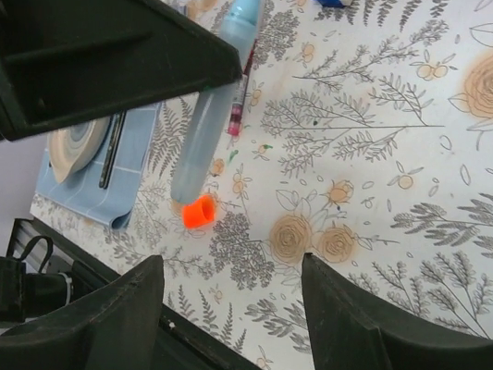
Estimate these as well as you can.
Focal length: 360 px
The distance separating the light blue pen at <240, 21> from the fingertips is 94mm.
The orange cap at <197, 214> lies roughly 211mm from the fingertips.
